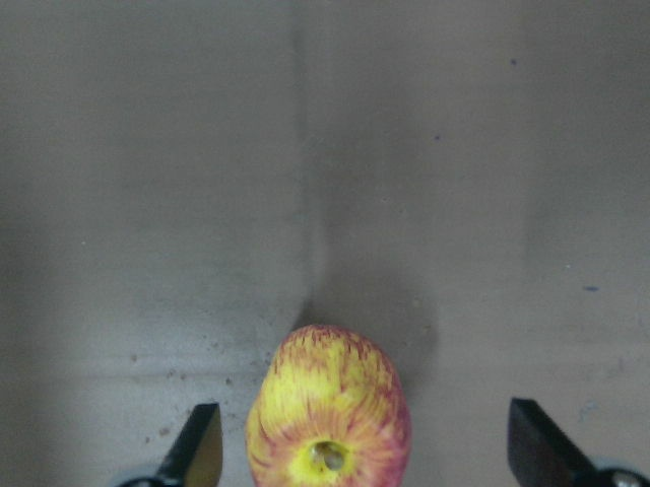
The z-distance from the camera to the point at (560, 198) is 22.0 centimeters.
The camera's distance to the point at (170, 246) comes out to 22.1 centimeters.
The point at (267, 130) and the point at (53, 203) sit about 10.6 centimeters from each other.
